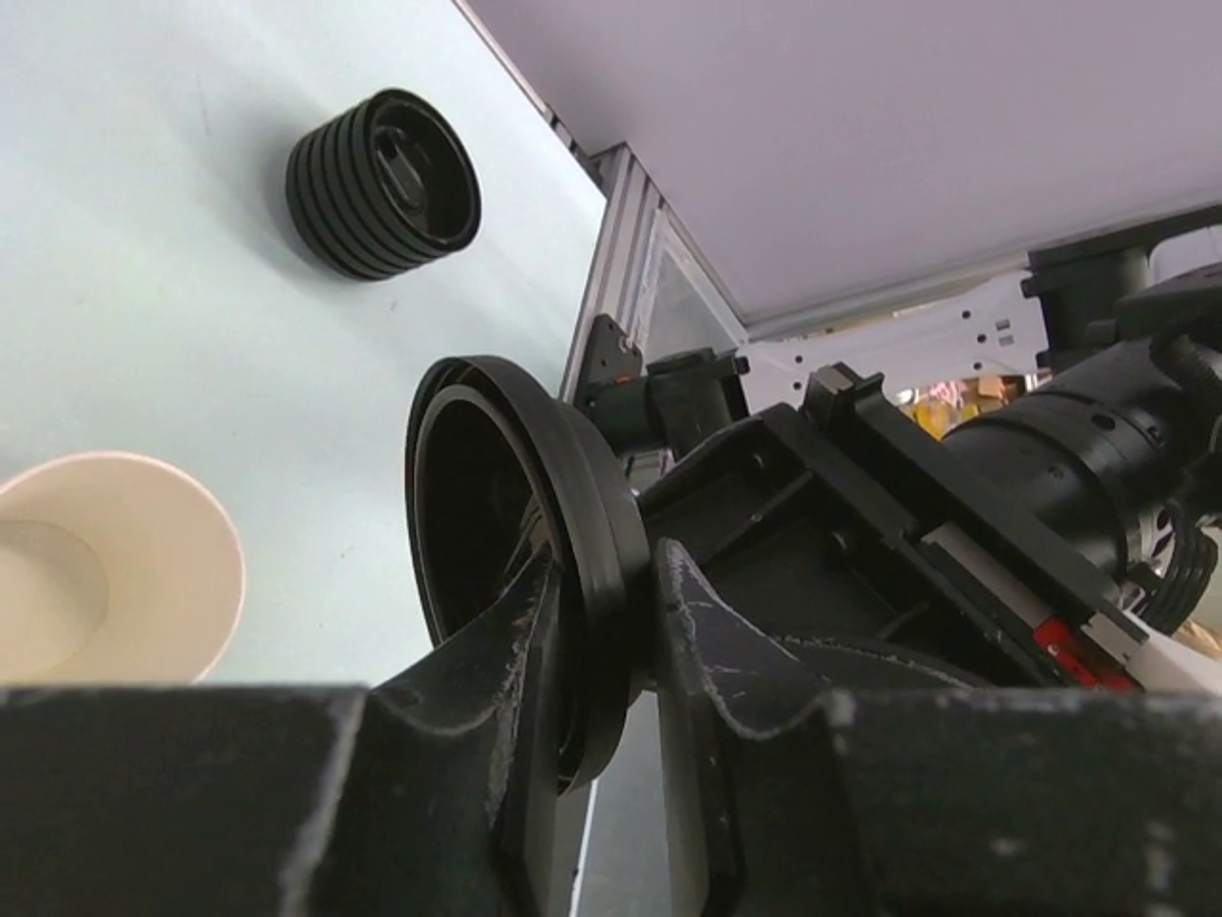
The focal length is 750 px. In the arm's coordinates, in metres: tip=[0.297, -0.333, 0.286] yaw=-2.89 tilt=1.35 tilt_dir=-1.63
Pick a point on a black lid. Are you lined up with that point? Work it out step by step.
Black lid: pixel (487, 514)
Spot straight below the gripper: (70, 630)
Error right in the image ≈ 0.022 m
Error up in the image ≈ 0.021 m
Image right, in the arm's axes = (cos(yaw), sin(yaw)) = (cos(-2.89), sin(-2.89)) = (-0.969, -0.249)
Image up, in the arm's axes = (-sin(yaw), cos(yaw)) = (0.249, -0.969)
Move = error right × image right + error up × image up = 0.022 × (-0.969, -0.249) + 0.021 × (0.249, -0.969) = (-0.016, -0.026) m
Target = tip + move = (0.297, -0.333) + (-0.016, -0.026) = (0.281, -0.359) m
Length of the move = √((-0.016)² + (-0.026)²) = 0.031 m
Lined up (within 0.02 m)? 0.031 ≥ 0.02, so no
